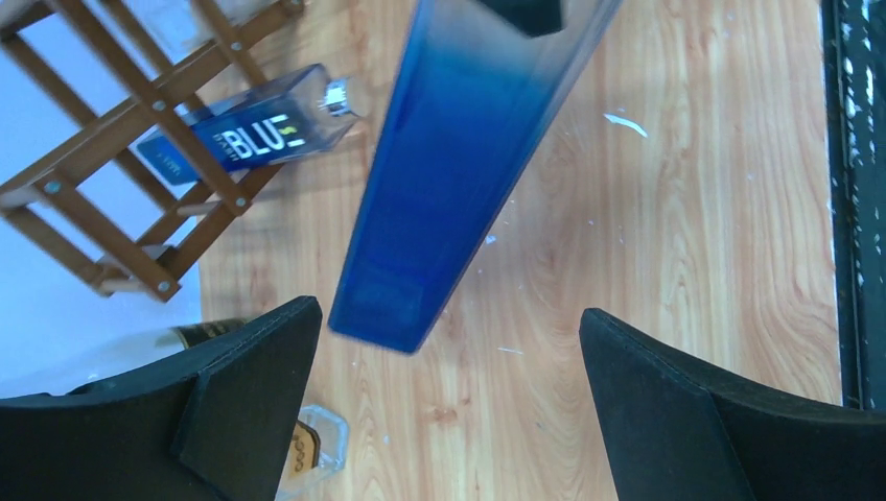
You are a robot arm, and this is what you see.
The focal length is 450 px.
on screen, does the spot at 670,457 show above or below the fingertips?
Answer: Below.
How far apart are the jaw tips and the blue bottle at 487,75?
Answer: 81 millimeters.
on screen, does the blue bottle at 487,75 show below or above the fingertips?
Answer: Above.
